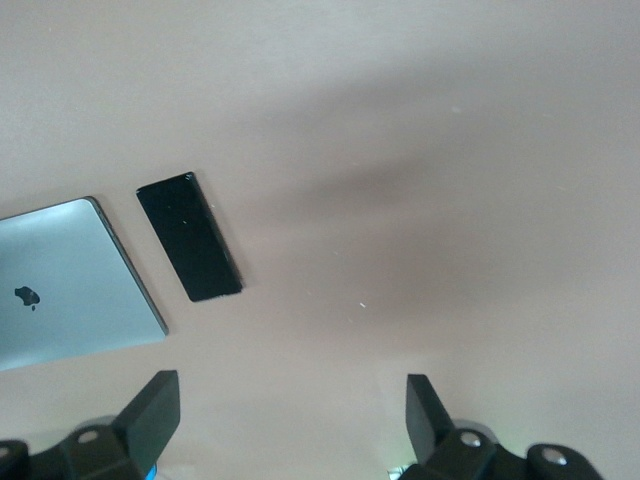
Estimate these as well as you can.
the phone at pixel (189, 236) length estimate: 15.9 centimeters
